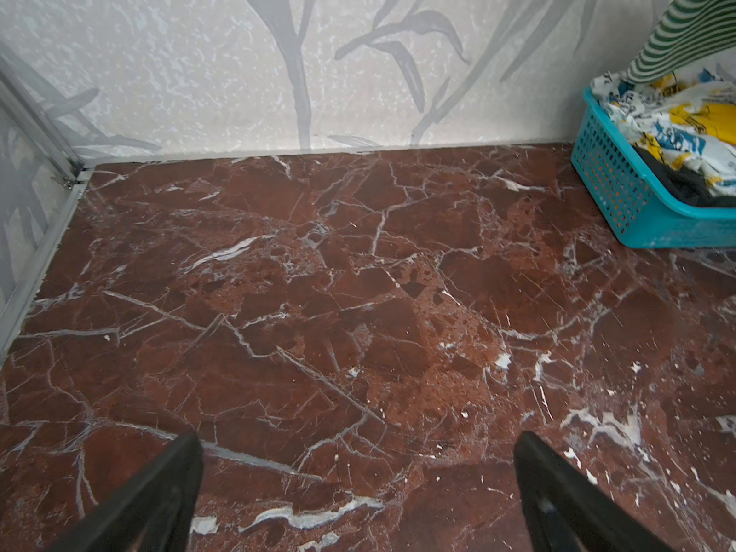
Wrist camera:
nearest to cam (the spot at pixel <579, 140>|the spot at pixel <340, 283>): spot at pixel <340, 283>
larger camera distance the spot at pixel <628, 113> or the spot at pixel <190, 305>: spot at pixel <628, 113>
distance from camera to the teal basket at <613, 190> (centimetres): 46.3
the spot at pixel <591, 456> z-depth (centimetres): 31.7
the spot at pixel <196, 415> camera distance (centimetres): 30.9
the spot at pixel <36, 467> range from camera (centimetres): 27.7
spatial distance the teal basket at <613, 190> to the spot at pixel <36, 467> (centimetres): 74.5
